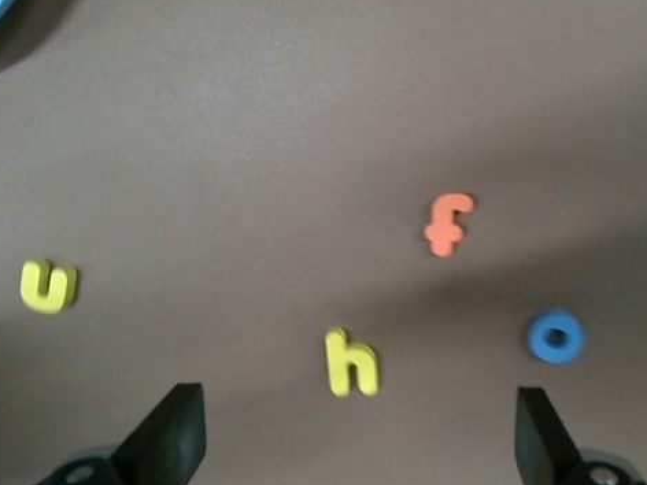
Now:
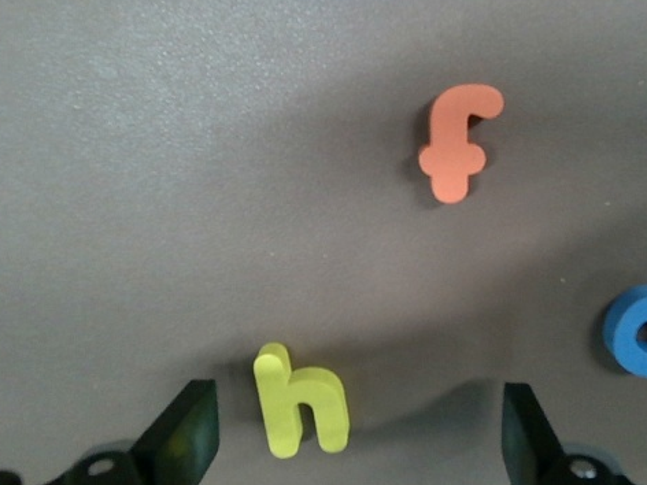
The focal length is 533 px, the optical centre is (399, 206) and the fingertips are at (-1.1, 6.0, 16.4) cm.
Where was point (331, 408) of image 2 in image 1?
[368, 368]
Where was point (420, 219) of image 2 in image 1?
[424, 263]
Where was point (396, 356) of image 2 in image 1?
[408, 340]
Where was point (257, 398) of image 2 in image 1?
[326, 357]
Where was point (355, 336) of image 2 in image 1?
[385, 325]
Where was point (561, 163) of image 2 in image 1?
[505, 236]
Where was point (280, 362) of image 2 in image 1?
[340, 337]
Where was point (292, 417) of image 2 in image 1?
[346, 371]
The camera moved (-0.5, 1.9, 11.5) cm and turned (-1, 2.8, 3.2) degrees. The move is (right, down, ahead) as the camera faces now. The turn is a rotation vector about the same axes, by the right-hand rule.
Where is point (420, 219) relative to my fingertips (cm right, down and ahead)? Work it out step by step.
In image 1: (424, 263)
Lens distortion: small
Corrected for the turn = (424, 263) rotated by (1, -2.8, -3.2) degrees = (401, 253)
Parallax in y = 253 - 219 = 34 px
Pixels from centre = 253 - 206 = 47 px
Depth = (focal length * move down - pixels from centre * move ahead) / parallax = (533 * 1.9 - 47 * 11.5) / 34 = (1012.7 - 540.5) / 34 = 472.2 / 34 = 13.9 cm
Right of the camera = (x - centre x) * depth / focal length = (420 - 399) * 13.9 / 533 = 0.5 cm
Down from the camera = (y - centre y) * depth / focal length = (219 - 206) * 13.9 / 533 = 0.3 cm
From the fingertips = (right, down, depth) - fingertips = (0.5, 0.3, 13.9) - (-1.1, 6.0, 16.4) = (1.6, -5.7, -2.5) cm
Between the fingers? no
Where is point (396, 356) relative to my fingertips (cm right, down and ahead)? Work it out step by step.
In image 1: (408, 340)
Lens distortion: small
Corrected for the turn = (408, 340) rotated by (1, -2.8, -3.2) degrees = (389, 330)
Parallax in y = 330 - 356 = -26 px
Pixels from centre = 330 - 206 = 124 px
Depth = (focal length * move down - pixels from centre * move ahead) / parallax = (533 * 1.9 - 124 * 11.5) / (-26) = (1012.7 - 1426) / (-26) = -413.3 / (-26) = 15.9 cm
Right of the camera = (x - centre x) * depth / focal length = (396 - 399) * 15.9 / 533 = -0.1 cm
Down from the camera = (y - centre y) * depth / focal length = (356 - 206) * 15.9 / 533 = 4.5 cm
From the fingertips = (right, down, depth) - fingertips = (-0.1, 4.5, 15.9) - (-1.1, 6.0, 16.4) = (1.0, -1.5, -0.5) cm
Between the fingers? maybe
